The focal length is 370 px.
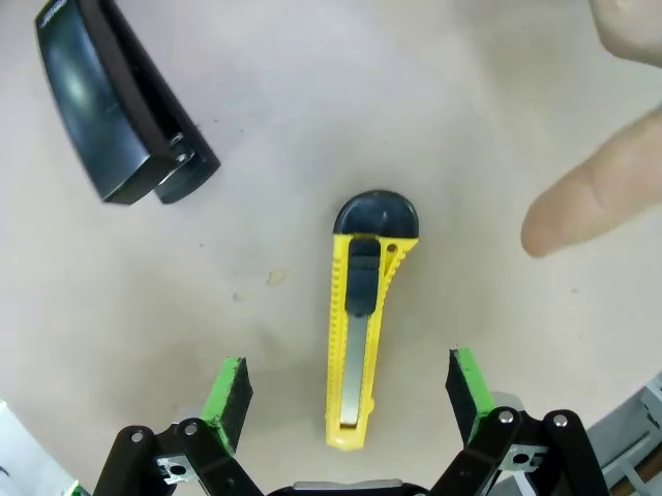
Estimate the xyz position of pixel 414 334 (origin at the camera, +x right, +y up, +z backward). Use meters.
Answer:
(0.043, -0.040, -0.186)

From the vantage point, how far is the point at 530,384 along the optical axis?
198mm

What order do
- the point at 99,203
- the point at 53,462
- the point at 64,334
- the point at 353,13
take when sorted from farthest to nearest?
the point at 53,462
the point at 64,334
the point at 99,203
the point at 353,13

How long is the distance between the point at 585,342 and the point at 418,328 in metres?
0.115

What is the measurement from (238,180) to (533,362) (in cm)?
19.1

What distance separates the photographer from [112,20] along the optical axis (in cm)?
13.0

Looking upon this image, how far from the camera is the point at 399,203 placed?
158mm

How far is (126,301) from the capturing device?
18.2cm

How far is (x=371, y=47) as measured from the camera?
147 mm

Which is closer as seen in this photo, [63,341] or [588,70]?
[588,70]

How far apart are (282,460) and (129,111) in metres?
0.212

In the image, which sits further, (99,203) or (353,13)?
(99,203)

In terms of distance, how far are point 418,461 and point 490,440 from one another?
157 mm

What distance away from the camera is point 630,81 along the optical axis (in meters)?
0.144

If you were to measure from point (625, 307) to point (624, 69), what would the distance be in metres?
0.144

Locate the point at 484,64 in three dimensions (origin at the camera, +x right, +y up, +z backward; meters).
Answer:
(0.071, 0.089, -0.147)

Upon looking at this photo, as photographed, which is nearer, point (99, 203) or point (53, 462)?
point (99, 203)

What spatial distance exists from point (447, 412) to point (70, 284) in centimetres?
23.5

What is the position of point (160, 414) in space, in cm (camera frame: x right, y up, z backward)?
(-10.8, -10.0, -20.5)

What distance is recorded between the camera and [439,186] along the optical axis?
0.540 ft

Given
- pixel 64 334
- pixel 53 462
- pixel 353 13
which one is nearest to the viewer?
pixel 353 13

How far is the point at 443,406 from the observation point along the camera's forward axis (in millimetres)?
200

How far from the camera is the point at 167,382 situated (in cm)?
19.7
